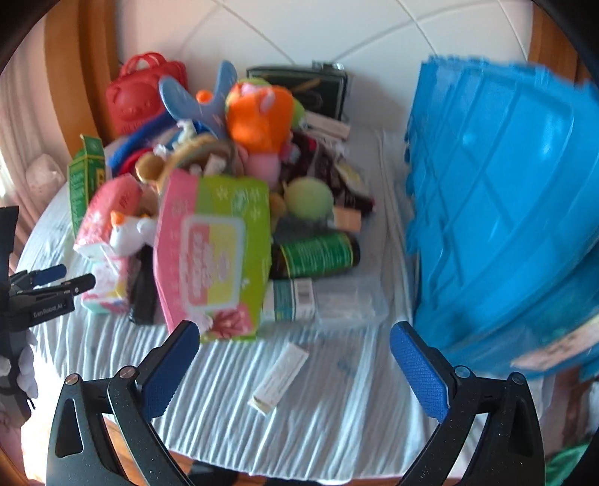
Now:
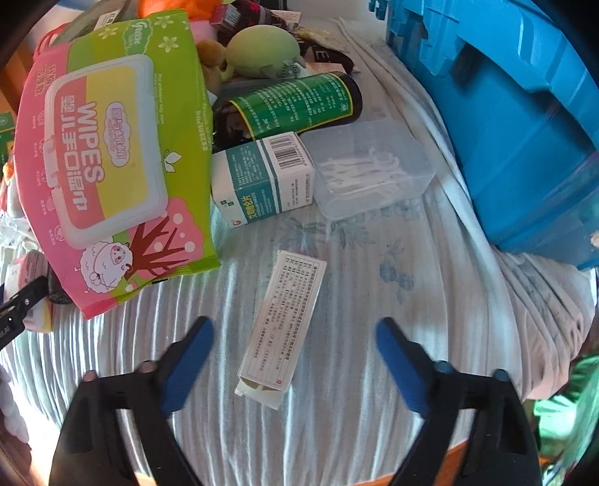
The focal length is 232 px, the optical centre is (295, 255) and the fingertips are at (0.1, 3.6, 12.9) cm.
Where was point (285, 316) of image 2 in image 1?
[282, 374]
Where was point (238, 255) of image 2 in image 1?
[266, 337]
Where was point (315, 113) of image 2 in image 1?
[327, 266]
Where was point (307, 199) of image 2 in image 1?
[309, 317]
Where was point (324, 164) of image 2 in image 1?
[325, 296]
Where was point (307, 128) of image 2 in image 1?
[320, 277]
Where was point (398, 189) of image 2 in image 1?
[363, 321]
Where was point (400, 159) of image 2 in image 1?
[373, 300]
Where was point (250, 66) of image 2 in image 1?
[298, 215]
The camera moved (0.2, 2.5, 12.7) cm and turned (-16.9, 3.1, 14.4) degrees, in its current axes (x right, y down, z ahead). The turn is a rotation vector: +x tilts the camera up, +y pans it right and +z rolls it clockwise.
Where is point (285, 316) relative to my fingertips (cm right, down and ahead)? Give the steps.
Match in image 1: (282, 374)
Lens distortion: too large to triangulate
Depth ≈ 11.1 cm
Right of the camera = (x − centre x) × depth / focal length = (285 − 295) × 11.1 / 232 = -0.5 cm
Down from the camera = (y − centre y) × depth / focal length = (316 − 255) × 11.1 / 232 = 2.9 cm
Offset = (right, down, depth) − fingertips = (-0.5, 2.9, 11.1) − (0.1, 3.6, 12.9) = (-0.6, -0.7, -1.8) cm
Between the fingers? maybe
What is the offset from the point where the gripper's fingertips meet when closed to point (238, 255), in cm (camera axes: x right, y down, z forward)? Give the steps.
Match in image 1: (266, 337)
Lens distortion: small
Without the rotation = (266, 337) rotated by (16.9, -3.1, -14.4) degrees = (267, 272)
Parallax in x = 267 − 238 = 29 px
Pixels from centre = 267 − 295 = -28 px
Depth = (focal length × move right − pixels from centre × move ahead) / parallax = (232 × 0.2 − (-28) × 12.7) / 29 = (46.4 − (-355.6)) / 29 = 402 / 29 = 13.9 cm
Right of the camera = (x − centre x) × depth / focal length = (238 − 295) × 13.9 / 232 = -3.4 cm
Down from the camera = (y − centre y) × depth / focal length = (255 − 255) × 13.9 / 232 = 0.0 cm
Offset = (right, down, depth) − fingertips = (-3.4, 0.0, 13.9) − (0.1, 3.6, 12.9) = (-3.5, -3.6, 1.0) cm
Between the fingers? no
